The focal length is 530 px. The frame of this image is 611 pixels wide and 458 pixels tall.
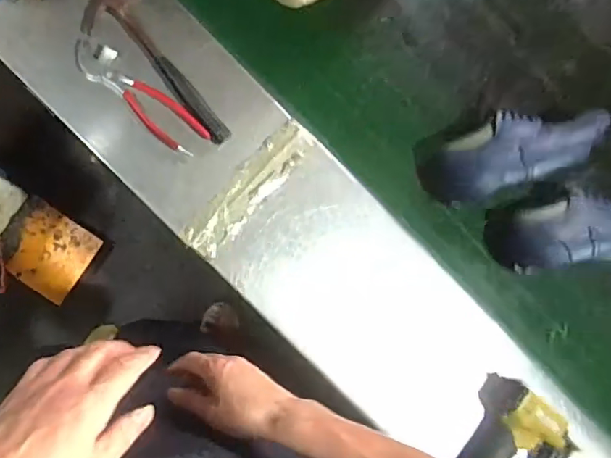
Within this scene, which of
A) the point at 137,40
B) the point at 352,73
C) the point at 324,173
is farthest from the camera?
the point at 352,73

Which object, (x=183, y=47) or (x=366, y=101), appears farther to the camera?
(x=366, y=101)

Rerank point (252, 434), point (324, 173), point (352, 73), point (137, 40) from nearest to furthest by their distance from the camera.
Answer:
point (252, 434) → point (137, 40) → point (324, 173) → point (352, 73)

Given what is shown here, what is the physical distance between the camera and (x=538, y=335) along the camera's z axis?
0.908 metres

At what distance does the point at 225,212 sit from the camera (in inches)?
27.35

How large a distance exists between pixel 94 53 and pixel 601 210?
747mm

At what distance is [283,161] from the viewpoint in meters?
0.723

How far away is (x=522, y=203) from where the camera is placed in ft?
2.821

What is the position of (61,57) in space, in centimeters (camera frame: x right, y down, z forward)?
(-31.9, -22.5, 65.6)

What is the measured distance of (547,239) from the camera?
2.740ft

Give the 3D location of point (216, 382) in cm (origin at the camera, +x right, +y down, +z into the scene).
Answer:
(-8.9, 15.1, 52.5)

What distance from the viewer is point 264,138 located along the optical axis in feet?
2.387

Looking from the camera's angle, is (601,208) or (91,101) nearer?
(91,101)

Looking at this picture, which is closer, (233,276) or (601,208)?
(233,276)

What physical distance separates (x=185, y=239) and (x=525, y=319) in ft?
1.810

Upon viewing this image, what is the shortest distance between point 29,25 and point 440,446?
2.631 ft

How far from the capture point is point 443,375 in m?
0.806

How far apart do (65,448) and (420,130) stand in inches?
26.19

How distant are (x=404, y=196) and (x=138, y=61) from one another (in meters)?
0.437

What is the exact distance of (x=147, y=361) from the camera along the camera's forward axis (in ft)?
1.292

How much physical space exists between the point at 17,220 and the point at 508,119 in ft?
3.575

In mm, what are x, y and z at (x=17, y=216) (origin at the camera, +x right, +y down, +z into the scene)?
(-712, -31, 1234)

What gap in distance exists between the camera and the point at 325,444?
1.565 feet
